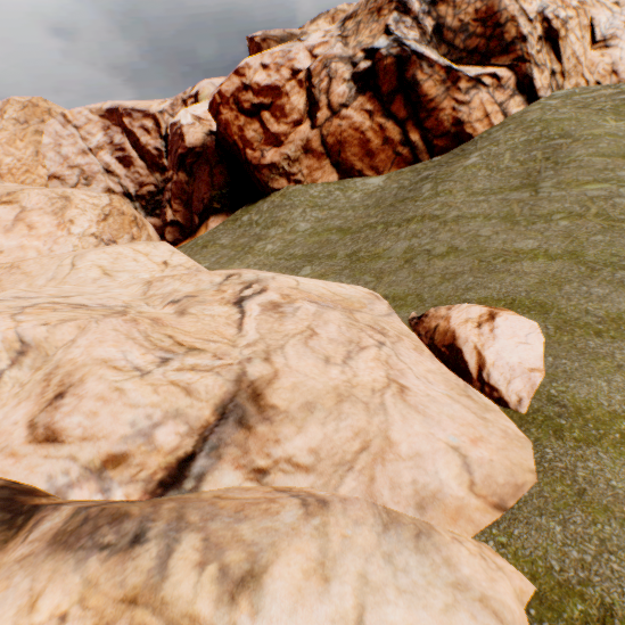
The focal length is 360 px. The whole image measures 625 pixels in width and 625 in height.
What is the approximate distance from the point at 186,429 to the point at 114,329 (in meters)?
3.22

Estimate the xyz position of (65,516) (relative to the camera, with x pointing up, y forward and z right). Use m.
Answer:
(-2.55, 4.87, -3.10)

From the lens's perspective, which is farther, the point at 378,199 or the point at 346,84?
the point at 346,84

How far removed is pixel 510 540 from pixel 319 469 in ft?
9.48

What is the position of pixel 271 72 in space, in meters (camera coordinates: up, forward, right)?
(19.88, 29.26, -3.34)

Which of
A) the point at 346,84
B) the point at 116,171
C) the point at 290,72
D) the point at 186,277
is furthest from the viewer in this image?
the point at 116,171

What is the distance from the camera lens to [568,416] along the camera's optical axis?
20.5ft

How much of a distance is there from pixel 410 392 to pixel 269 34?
54.0 metres

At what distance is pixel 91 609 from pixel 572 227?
14969 mm

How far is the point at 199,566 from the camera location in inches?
148

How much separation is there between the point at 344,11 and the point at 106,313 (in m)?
53.6

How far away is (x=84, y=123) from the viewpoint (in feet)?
174

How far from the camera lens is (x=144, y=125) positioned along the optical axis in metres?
48.2

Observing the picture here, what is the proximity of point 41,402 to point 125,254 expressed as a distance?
10844 mm

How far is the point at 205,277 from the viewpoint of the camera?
11.9m

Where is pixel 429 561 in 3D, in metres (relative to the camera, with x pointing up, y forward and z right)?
(-2.96, 4.44, 1.41)

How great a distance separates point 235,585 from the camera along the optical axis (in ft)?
11.9

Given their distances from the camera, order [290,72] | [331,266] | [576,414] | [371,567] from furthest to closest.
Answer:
[290,72]
[331,266]
[576,414]
[371,567]

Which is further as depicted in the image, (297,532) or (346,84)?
(346,84)

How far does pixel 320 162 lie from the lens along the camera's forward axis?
94.0 feet

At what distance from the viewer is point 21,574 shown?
438cm

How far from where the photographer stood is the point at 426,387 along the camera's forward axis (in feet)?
23.7

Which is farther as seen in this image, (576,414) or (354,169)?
(354,169)
